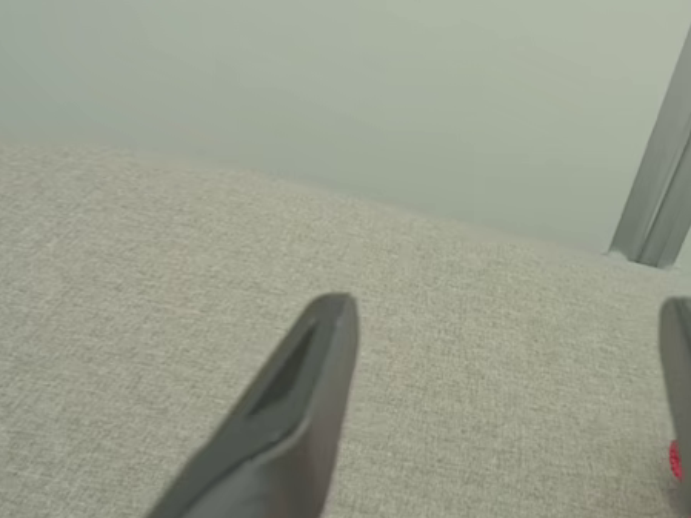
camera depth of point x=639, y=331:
38.2 centimeters
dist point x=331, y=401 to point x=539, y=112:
68.7 centimeters
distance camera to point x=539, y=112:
72.9 centimeters
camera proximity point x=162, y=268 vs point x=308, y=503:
point x=308, y=503
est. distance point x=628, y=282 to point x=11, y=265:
33.1 centimeters
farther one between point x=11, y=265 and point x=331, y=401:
point x=11, y=265
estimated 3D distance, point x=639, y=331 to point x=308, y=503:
33.8 centimeters
